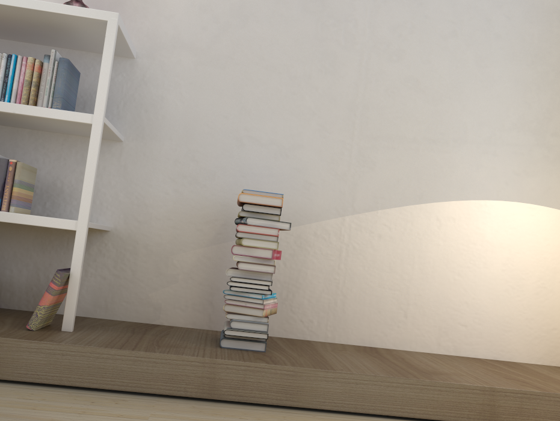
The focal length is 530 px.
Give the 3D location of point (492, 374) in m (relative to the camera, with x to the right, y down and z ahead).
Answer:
(0.97, 0.74, 2.42)

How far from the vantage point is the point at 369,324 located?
111 inches

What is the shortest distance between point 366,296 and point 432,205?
617mm

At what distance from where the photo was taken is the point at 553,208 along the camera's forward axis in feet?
9.75

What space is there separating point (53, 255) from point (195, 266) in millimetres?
709

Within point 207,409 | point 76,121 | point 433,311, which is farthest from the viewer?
point 433,311

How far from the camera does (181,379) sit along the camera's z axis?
79.7 inches

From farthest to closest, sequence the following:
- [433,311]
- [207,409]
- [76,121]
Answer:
[433,311] > [76,121] > [207,409]

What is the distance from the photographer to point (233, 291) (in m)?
2.37

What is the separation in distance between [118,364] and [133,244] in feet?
2.77

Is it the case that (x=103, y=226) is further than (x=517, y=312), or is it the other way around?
(x=517, y=312)

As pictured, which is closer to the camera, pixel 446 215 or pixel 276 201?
pixel 276 201

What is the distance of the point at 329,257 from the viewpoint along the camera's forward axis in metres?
2.83

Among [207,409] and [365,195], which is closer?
[207,409]

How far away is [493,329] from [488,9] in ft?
5.85

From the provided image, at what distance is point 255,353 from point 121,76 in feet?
5.22

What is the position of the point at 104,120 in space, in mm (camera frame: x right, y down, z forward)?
(-769, -394, 2348)

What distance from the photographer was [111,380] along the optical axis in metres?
2.00

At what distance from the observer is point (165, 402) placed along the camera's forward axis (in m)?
1.97

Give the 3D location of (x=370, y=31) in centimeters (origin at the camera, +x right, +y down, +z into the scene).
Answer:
(50, -99, 294)

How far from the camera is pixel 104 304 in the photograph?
2.70 metres

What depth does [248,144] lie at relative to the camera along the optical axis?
283 cm

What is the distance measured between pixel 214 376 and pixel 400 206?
4.61 feet
